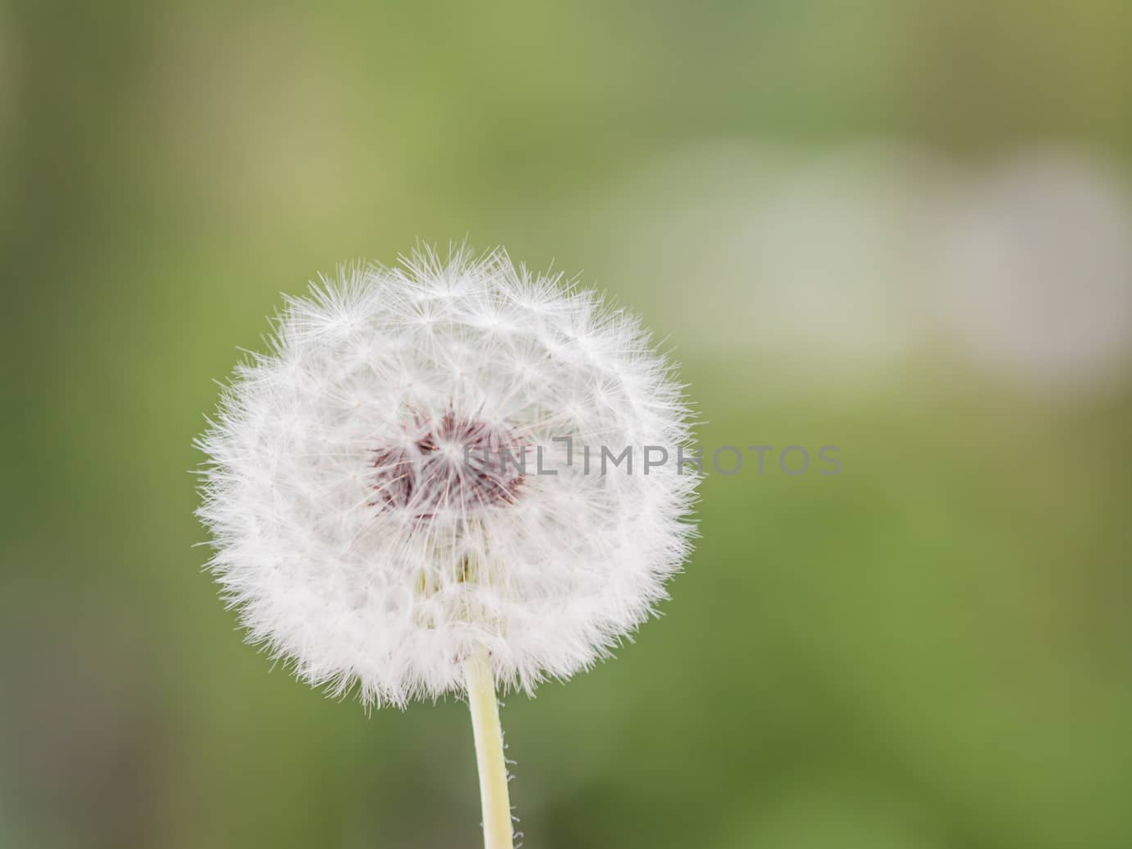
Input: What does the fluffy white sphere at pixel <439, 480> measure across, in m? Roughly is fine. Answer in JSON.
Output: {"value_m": 0.05}
